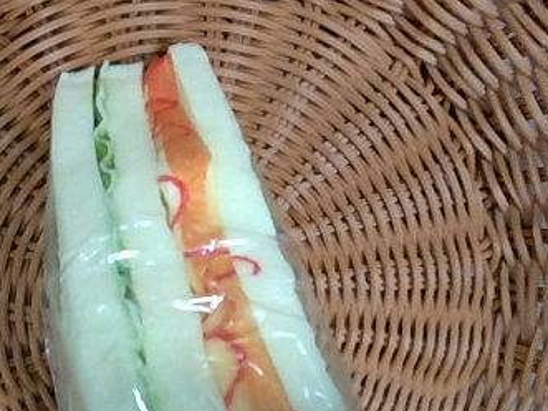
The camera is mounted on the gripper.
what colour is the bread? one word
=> White
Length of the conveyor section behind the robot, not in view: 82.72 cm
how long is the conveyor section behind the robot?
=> The conveyor section behind the robot is 82.72 cm long.
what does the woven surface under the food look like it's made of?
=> Wicker or rattan
closer one? the basket at column 447, row 58 / the sandwich at column 166, row 322
=> The sandwich
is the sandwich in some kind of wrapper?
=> Yes, it's wrapped
